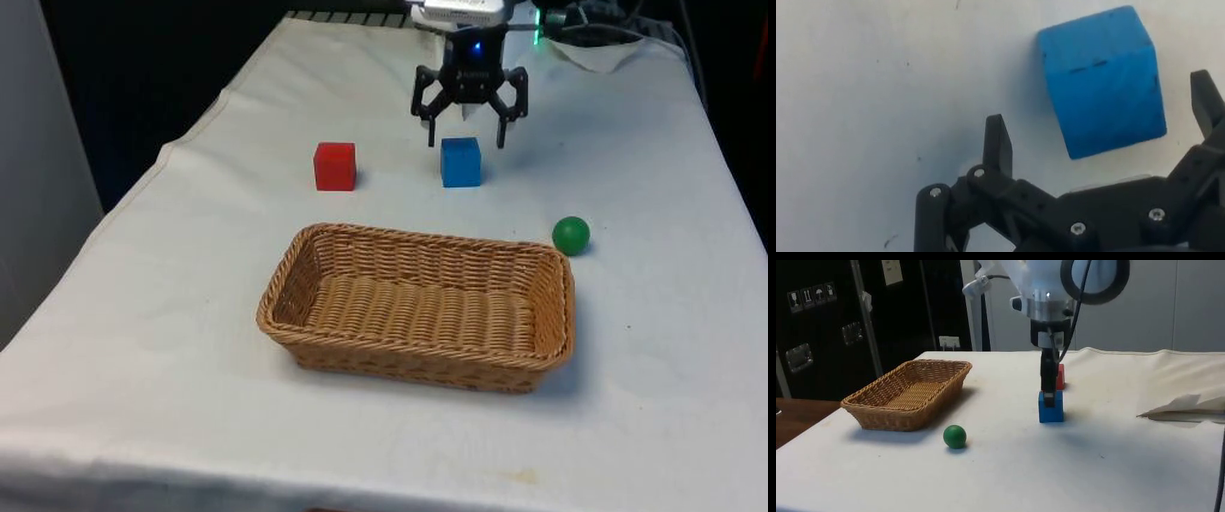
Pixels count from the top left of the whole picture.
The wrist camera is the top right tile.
Q1. In this image, is the blue cube located at (1103, 81) narrower than 11 centimeters?
A1. Yes

